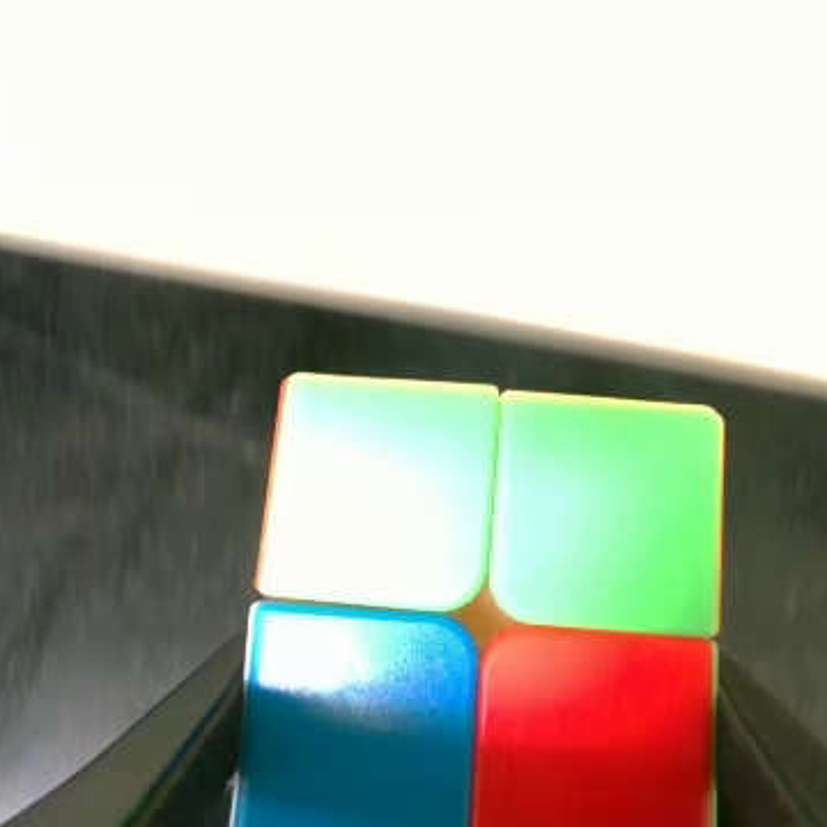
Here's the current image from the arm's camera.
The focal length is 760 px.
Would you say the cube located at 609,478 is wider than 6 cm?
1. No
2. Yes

1

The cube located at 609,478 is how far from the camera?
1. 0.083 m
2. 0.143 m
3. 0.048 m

1

